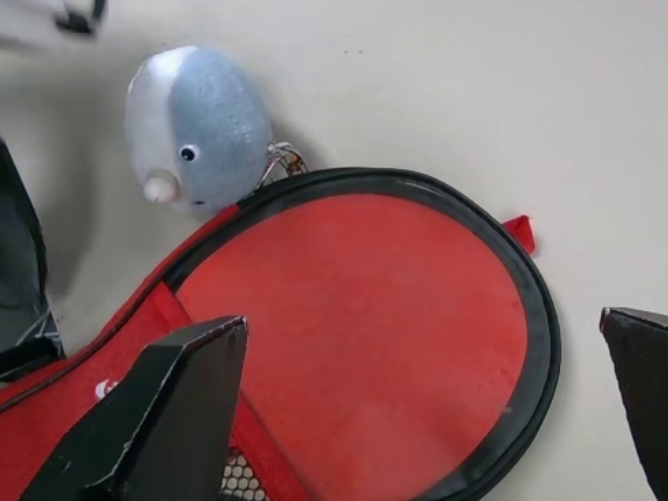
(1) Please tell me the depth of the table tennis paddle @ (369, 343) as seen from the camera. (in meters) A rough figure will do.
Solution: 0.23 meters
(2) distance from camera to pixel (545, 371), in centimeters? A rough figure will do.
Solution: 23 centimeters
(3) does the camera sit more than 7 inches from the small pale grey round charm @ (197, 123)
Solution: Yes
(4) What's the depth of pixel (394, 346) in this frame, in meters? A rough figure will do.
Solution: 0.23 meters
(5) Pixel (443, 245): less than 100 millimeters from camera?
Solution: No
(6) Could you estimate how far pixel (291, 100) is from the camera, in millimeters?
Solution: 329 millimeters
